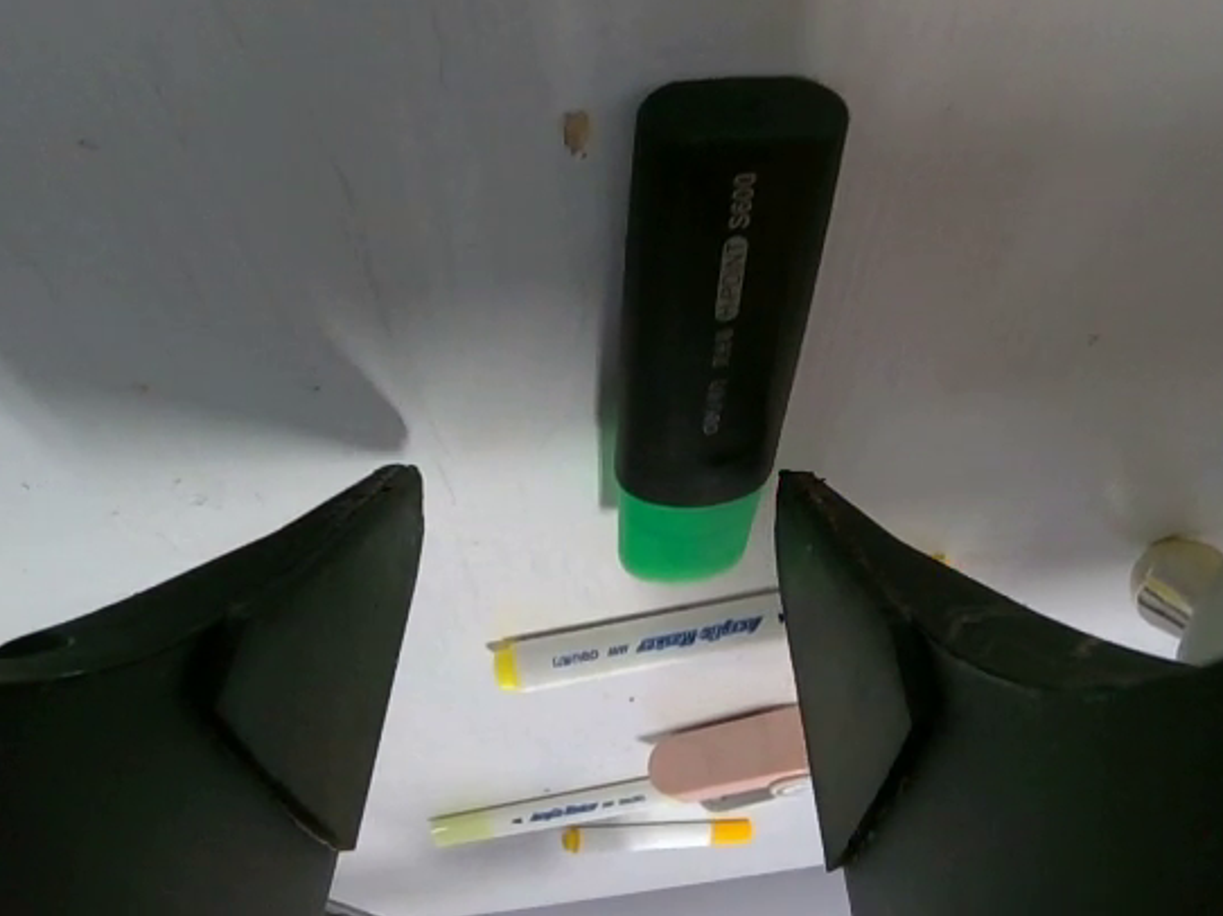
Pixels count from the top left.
Input: Quick one: depth of the green-ended highlighter? Reply in plain English.
Output: Seen from the camera, the green-ended highlighter lies at a depth of 0.097 m.
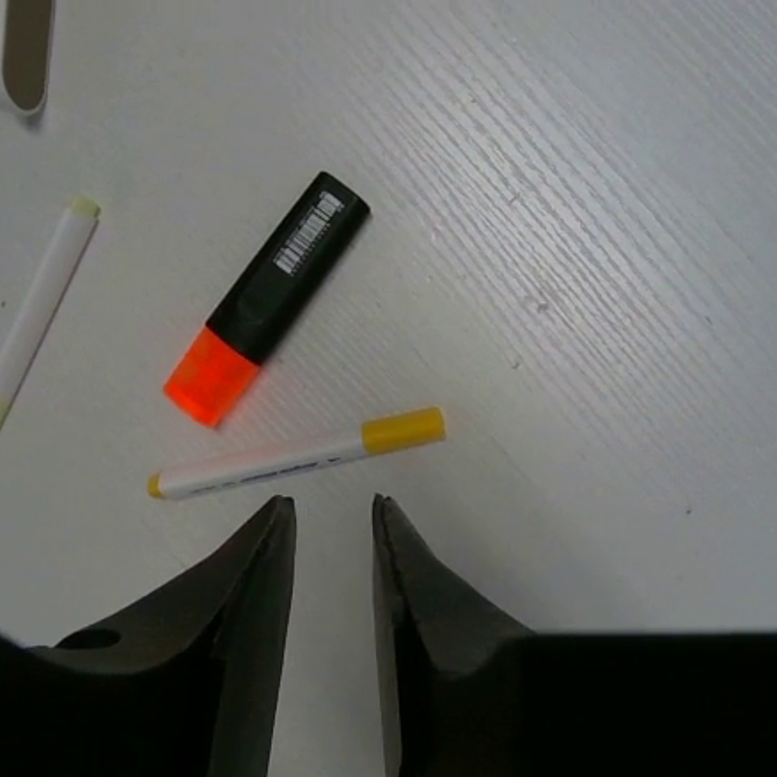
Input: Quick one: depth of the orange highlighter? Reply in plain English.
Output: Seen from the camera, the orange highlighter lies at a depth of 0.259 m.
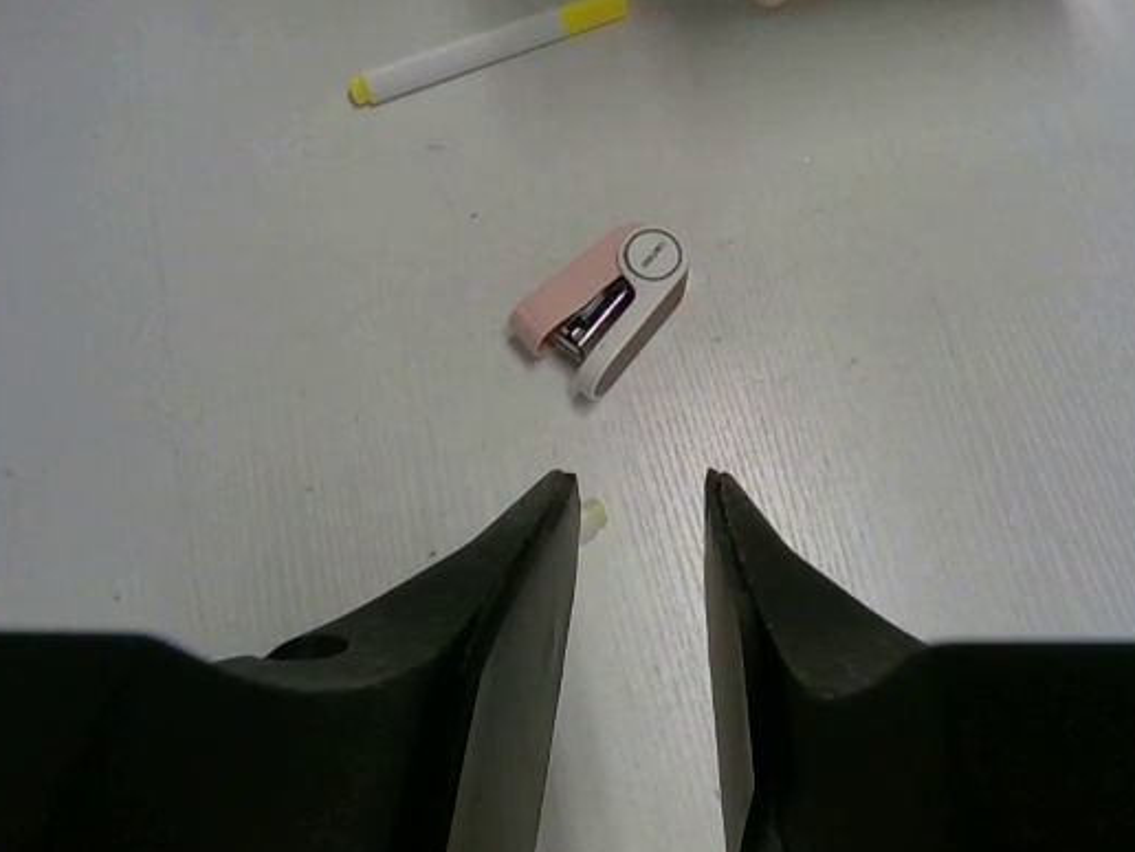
Input: Quick one: depth of the pink stapler? Reply in plain English.
Output: Seen from the camera, the pink stapler lies at a depth of 0.312 m.
